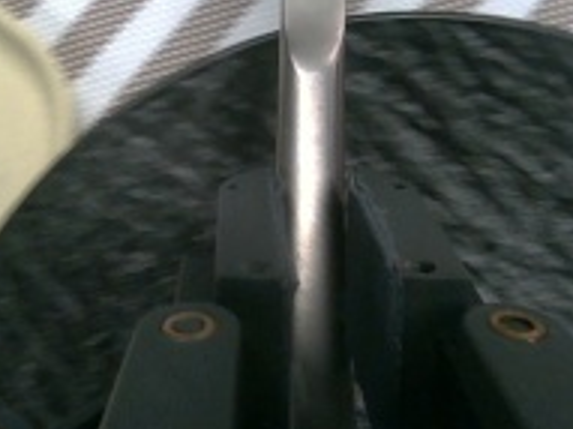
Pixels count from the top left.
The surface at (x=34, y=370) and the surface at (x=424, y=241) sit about 9 cm from each other.
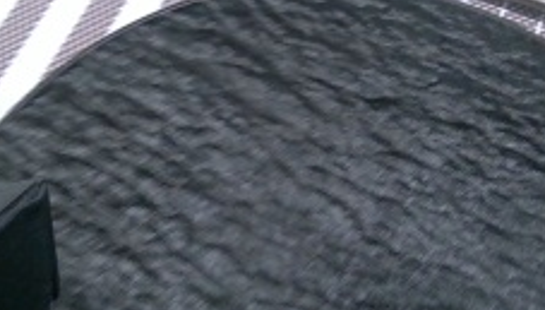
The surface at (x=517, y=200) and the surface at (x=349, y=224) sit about 5 cm from each other.
